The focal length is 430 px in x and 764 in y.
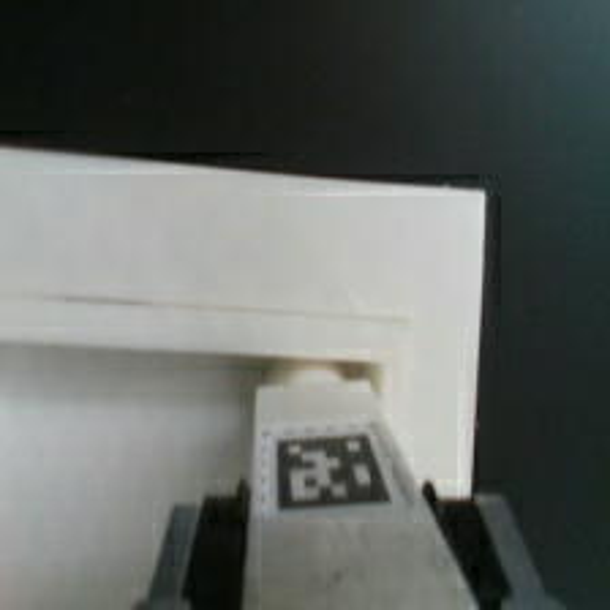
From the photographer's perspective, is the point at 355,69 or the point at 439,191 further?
the point at 355,69

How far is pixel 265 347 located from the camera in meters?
0.11

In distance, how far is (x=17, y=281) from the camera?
0.352 feet

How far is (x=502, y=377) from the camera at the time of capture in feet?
0.49

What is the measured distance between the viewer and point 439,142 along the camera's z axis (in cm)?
14.1

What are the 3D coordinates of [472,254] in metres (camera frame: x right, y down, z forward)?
(0.043, -0.007, 0.115)

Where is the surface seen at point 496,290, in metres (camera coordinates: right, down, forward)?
(0.064, -0.002, 0.147)

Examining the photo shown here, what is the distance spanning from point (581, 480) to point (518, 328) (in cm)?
4.1

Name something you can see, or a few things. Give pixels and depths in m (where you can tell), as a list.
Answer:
- panel (219, 273): 0.110 m
- leg (328, 450)

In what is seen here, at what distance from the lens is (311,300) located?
113mm

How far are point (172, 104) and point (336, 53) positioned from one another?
0.05 m

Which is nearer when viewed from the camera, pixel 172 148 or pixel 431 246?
pixel 431 246

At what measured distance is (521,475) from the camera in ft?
0.50

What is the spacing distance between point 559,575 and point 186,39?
6.56 inches

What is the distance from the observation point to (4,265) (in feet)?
0.35

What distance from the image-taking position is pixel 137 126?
13.4 centimetres
